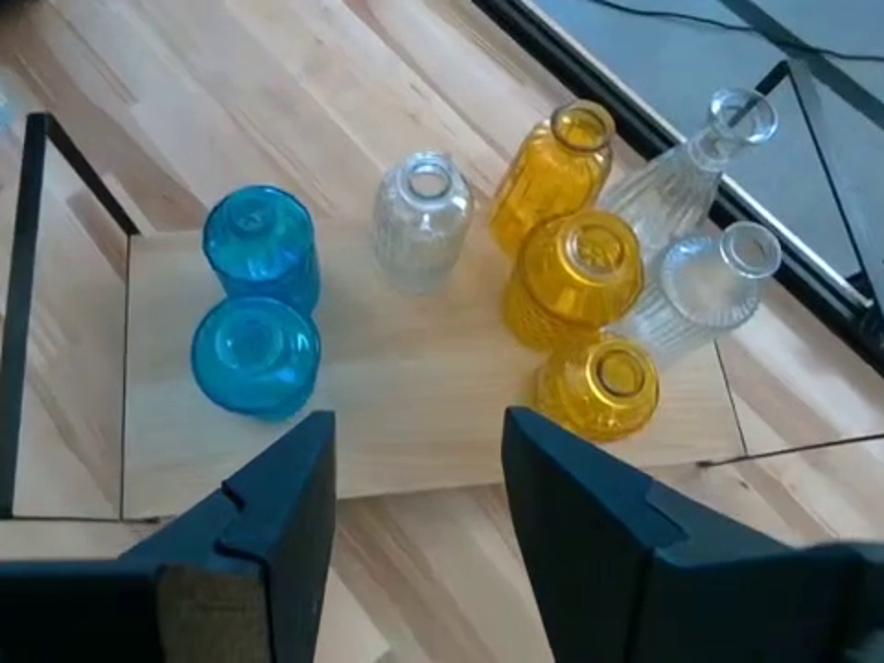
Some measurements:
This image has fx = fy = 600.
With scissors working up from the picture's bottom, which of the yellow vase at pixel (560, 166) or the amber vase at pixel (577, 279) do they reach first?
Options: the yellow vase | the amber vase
the amber vase
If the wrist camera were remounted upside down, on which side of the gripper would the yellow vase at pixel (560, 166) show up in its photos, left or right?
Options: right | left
left
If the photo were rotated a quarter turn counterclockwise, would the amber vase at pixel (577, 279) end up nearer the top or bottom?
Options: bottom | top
top
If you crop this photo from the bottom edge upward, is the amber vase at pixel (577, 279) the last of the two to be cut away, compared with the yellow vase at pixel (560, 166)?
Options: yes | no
no
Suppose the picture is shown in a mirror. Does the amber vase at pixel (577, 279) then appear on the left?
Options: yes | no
yes
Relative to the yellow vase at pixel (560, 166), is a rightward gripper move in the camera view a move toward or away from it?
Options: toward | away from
toward
